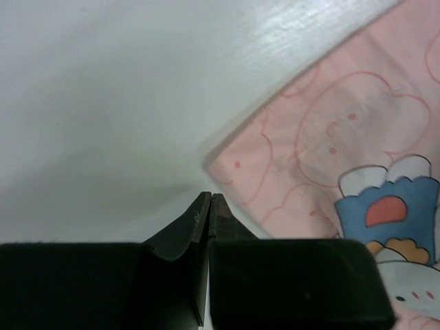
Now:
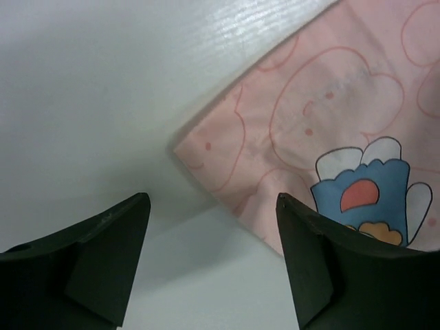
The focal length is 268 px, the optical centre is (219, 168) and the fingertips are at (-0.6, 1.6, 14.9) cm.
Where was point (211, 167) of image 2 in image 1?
[240, 183]
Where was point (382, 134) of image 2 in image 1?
[408, 152]
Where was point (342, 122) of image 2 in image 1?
[364, 141]
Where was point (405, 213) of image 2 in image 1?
[433, 231]
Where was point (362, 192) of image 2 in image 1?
[389, 208]
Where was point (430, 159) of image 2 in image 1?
out of view
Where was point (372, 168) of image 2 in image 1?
[399, 185]
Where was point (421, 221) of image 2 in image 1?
out of view
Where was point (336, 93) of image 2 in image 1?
[359, 115]
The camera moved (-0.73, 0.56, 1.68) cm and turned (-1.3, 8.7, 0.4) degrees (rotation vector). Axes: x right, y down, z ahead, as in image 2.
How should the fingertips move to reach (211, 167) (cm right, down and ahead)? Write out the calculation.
Match in image 1: (240, 183)
Lens distortion: small
Without the rotation = (240, 183) rotated by (1.3, -8.7, -0.4) degrees = (199, 177)
Shift in x = 199 - 211 = -12 px
Pixels from centre = 199 - 219 = -20 px
Depth = (focal length · move right - pixels from centre · move ahead) / shift = (268 · (-0.73) - (-20) · 1.68) / (-12) = (-195.64 - (-33.6)) / (-12) = -162.04 / (-12) = 13.5 cm
Right of the camera = (x - centre x) · depth / focal length = (211 - 219) · 13.5 / 268 = -0.4 cm
Down from the camera = (y - centre y) · depth / focal length = (167 - 168) · 13.5 / 268 = -0.1 cm
From the fingertips = (right, down, depth) - fingertips = (-0.4, -0.1, 13.5) - (-0.6, 1.6, 14.9) = (0.2, -1.7, -1.4) cm
Between the fingers? no
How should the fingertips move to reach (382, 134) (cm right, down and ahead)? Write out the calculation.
Match in image 1: (408, 152)
Lens distortion: small
Without the rotation = (408, 152) rotated by (1.3, -8.7, -0.4) degrees = (353, 146)
Shift in x = 353 - 382 = -29 px
Pixels from centre = 353 - 219 = 134 px
Depth = (focal length · move right - pixels from centre · move ahead) / shift = (268 · (-0.73) - 134 · 1.68) / (-29) = (-195.64 - 225.12) / (-29) = -420.76 / (-29) = 14.5 cm
Right of the camera ≈ 9.0 cm
Down from the camera ≈ -1.9 cm
From the fingertips = (right, down, depth) - fingertips = (9.0, -1.9, 14.5) - (-0.6, 1.6, 14.9) = (9.6, -3.5, -0.4) cm
Between the fingers? no
